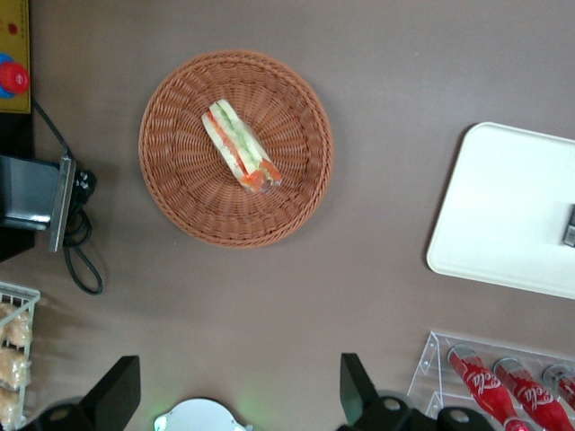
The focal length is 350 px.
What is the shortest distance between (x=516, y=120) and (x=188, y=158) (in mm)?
535

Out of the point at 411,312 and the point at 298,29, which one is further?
the point at 411,312

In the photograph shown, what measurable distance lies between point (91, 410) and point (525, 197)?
0.68 metres

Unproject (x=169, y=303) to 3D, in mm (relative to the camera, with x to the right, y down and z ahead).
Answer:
(-227, 157, 654)

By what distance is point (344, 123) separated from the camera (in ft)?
1.85

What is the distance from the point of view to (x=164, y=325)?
0.67 meters

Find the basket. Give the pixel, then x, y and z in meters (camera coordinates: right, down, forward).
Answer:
(179, 188), at (-0.182, -0.052, 0.573)

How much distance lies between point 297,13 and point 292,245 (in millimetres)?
371

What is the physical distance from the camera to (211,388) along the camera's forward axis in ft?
2.31

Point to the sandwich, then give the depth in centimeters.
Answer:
(239, 148), 46.9 centimeters

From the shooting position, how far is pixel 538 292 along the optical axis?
0.64m

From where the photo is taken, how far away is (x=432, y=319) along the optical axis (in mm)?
658

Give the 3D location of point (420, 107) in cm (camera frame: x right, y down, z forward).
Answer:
(21.0, -18.1, 55.6)

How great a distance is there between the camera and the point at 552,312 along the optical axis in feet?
2.14

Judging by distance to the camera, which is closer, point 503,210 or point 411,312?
point 503,210

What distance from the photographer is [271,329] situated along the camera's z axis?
0.67 m

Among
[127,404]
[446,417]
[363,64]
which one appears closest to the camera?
[446,417]

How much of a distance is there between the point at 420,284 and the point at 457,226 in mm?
124

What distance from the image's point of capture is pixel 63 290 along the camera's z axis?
64.9 cm
